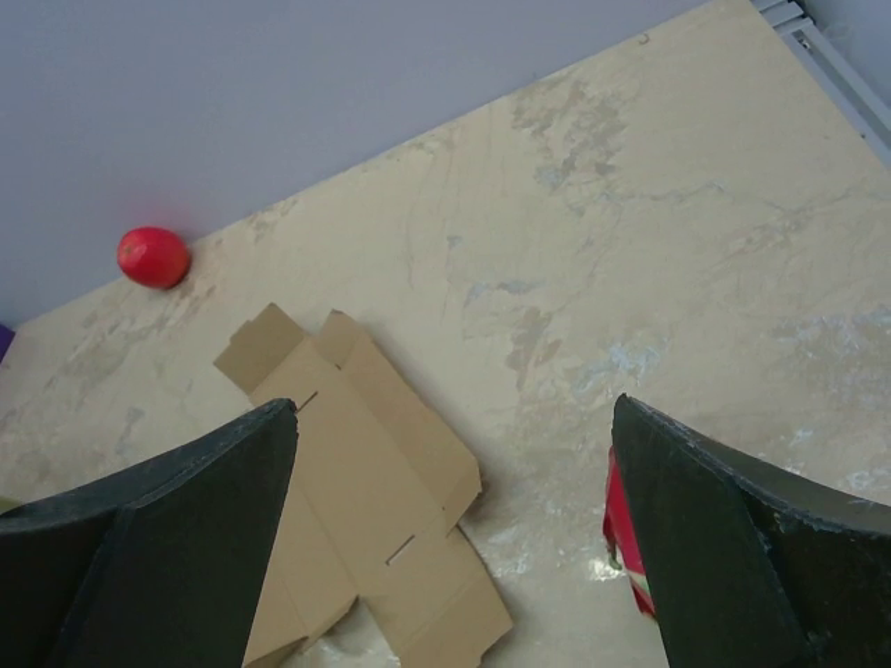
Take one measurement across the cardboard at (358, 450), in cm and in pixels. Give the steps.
Actual size ≈ 25.9 cm
Endpoints: (345, 314), (376, 622)
Size in the image = √((376 - 345)² + (622 - 314)²) = 310 px
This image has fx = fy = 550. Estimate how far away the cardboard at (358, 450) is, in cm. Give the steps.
Distance = focal length × actual size / size in the image = 550 × 25.9 / 310 = 46.0 cm
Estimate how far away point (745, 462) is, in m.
0.10
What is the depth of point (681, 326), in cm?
40.2
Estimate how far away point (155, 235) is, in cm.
66.6
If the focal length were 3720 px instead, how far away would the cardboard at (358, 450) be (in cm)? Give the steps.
Distance = focal length × actual size / size in the image = 3720 × 25.9 / 310 = 310.8 cm
